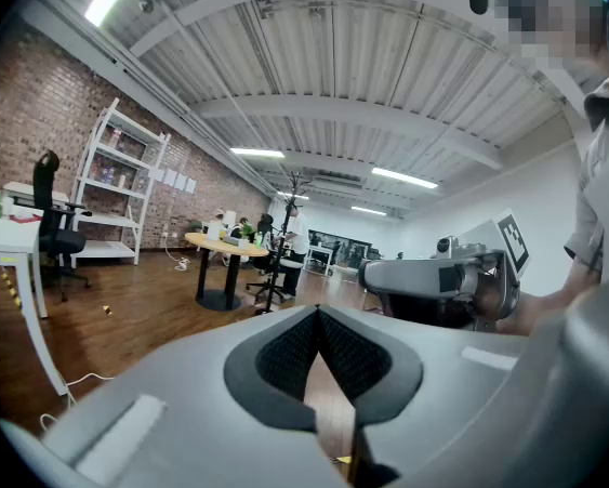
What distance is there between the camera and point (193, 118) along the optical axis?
2.236m

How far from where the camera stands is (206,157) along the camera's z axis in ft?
10.898

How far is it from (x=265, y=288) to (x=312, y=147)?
311.0cm

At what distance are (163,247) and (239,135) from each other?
3.086m

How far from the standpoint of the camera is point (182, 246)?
136.80 inches

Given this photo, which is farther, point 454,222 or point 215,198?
point 215,198

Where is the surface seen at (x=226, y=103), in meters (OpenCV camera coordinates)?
(-1.398, -2.386, 2.099)

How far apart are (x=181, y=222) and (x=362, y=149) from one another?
4.310 metres

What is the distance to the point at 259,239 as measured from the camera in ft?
7.070

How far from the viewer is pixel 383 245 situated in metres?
4.852

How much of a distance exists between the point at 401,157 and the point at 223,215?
11.138 ft

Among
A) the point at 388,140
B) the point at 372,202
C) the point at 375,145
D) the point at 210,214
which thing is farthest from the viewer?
the point at 372,202

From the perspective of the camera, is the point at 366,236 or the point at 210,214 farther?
the point at 366,236

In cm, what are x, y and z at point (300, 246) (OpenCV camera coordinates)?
(-7.5, 3.8, 281.2)

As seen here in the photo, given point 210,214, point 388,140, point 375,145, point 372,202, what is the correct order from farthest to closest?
point 372,202 > point 210,214 > point 375,145 > point 388,140

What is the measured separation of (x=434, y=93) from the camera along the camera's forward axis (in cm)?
115.2

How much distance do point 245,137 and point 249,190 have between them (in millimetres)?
2235

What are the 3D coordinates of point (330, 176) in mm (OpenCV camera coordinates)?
(754, -1965, 4502)

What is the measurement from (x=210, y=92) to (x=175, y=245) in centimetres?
323.4

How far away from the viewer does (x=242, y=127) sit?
9.558 ft

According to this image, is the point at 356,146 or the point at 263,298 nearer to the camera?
the point at 263,298

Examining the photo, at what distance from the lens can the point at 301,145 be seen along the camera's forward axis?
3.362m

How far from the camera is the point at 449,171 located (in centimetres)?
249.0
